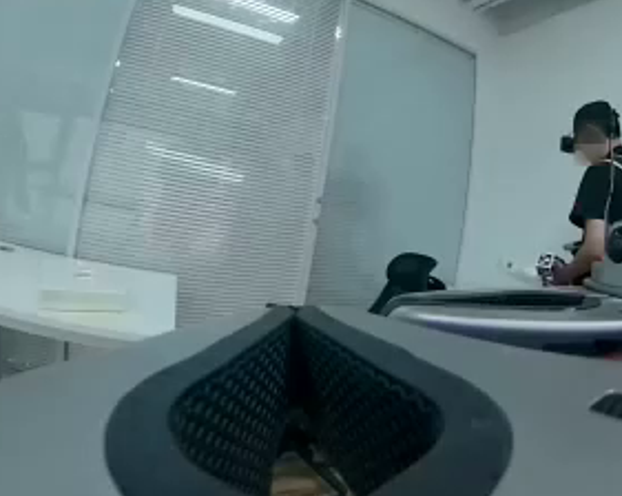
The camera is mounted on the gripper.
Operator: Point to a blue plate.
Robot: Not in view
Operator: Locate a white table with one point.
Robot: (21, 275)
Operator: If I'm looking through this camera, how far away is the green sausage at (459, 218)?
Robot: No green sausage in this image
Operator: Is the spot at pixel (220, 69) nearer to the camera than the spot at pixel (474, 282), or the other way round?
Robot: The spot at pixel (220, 69)
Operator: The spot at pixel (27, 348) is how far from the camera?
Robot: 1.21 metres
